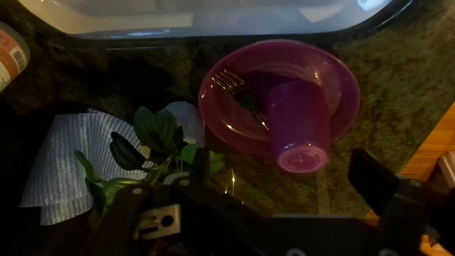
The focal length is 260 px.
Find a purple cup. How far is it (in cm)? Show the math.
Location: (296, 100)
Endpoints: (293, 81), (306, 172)
Size in the image = sqrt((306 - 293)**2 + (172 - 81)**2) = 92 px
True size ~ 10.1 cm
Depth = focal length * true size / size in the image = 260 * 10.1 / 92 = 28.5 cm
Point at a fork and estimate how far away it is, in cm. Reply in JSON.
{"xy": [226, 79], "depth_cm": 29.3}
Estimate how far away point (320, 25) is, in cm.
26.9
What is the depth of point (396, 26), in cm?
23.9
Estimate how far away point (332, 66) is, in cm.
27.2
